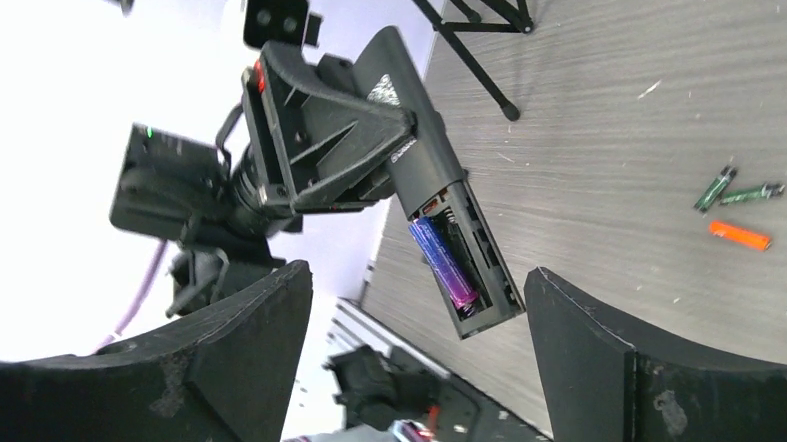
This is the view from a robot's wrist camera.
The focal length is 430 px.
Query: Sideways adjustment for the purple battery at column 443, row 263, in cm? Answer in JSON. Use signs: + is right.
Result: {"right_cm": 1.0}
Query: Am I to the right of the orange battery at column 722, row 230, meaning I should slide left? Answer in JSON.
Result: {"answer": false}
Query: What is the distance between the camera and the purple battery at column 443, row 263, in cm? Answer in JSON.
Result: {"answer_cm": 18.5}
